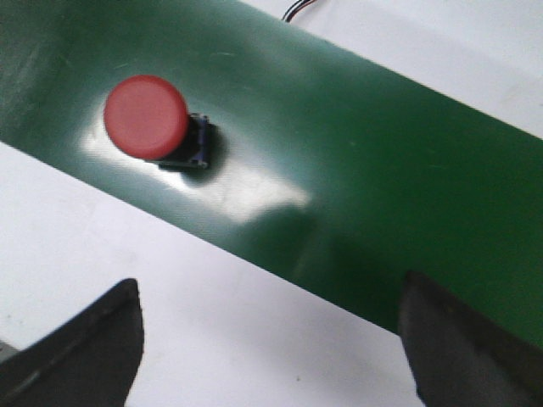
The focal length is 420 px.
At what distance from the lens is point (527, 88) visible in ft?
1.069

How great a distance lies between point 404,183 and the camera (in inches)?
10.11

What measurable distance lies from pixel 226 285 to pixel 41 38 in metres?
0.212

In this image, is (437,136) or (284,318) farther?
(284,318)

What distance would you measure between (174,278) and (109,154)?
11.5cm

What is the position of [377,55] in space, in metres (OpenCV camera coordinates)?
(0.085, -0.108, 0.329)

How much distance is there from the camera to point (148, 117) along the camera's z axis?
177 mm

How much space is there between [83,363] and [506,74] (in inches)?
13.91

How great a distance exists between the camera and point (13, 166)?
1.106 ft

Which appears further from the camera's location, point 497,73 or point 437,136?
point 497,73

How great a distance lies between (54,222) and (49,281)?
0.046 m

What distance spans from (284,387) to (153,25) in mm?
274

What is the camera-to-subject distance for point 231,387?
0.323 meters

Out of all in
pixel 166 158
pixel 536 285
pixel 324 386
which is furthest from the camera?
pixel 324 386

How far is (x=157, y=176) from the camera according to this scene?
260 millimetres

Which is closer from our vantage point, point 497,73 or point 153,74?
point 153,74

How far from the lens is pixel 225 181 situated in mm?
259

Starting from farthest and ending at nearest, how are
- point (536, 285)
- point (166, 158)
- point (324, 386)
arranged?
1. point (324, 386)
2. point (536, 285)
3. point (166, 158)

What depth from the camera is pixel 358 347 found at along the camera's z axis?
323mm

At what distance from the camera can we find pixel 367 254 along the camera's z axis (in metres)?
0.255

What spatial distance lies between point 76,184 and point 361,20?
260 millimetres

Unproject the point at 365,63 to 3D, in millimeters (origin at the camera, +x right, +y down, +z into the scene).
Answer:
(60, -81, 261)

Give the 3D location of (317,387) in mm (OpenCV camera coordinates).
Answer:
(37, 148, 322)
